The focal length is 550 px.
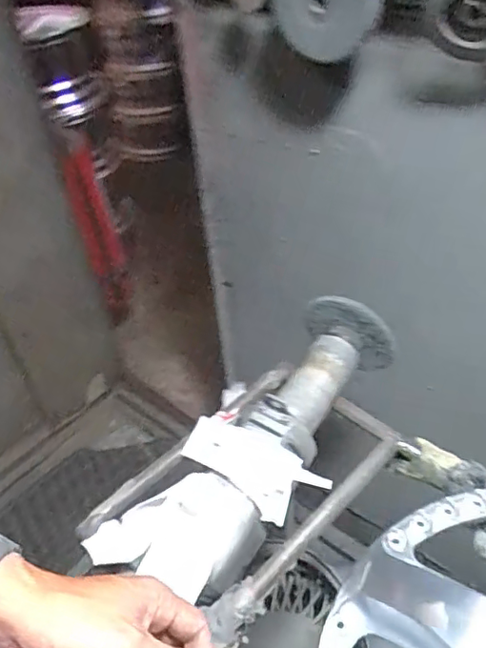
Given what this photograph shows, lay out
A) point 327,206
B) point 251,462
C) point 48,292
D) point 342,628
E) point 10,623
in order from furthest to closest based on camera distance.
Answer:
point 48,292 → point 327,206 → point 251,462 → point 342,628 → point 10,623

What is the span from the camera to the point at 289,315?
94.4cm

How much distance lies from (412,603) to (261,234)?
56.2 centimetres

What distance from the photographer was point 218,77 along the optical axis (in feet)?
2.530

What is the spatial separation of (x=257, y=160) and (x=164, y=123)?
1.702 meters

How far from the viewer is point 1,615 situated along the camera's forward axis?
328mm

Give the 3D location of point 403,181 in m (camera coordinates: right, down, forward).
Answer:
(0.208, -0.185, 0.706)

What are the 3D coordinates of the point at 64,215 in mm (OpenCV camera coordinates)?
(-397, -241, 1220)

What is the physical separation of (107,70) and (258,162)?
200.3 cm

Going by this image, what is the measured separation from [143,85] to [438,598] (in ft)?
8.165

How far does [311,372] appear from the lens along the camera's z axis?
64.8cm

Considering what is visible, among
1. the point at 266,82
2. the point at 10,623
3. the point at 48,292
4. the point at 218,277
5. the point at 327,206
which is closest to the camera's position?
the point at 10,623

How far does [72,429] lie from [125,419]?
5.42 inches

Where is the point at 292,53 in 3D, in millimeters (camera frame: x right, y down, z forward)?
(58, -321, 644)

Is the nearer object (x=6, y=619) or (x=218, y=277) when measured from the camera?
(x=6, y=619)

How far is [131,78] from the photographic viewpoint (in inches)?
96.60

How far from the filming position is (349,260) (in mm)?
822

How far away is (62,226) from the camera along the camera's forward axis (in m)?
1.217

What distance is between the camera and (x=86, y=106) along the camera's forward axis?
5.172 feet

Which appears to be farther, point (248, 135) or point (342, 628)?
point (248, 135)

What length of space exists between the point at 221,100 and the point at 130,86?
6.405 ft

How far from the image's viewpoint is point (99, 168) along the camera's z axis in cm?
152.8
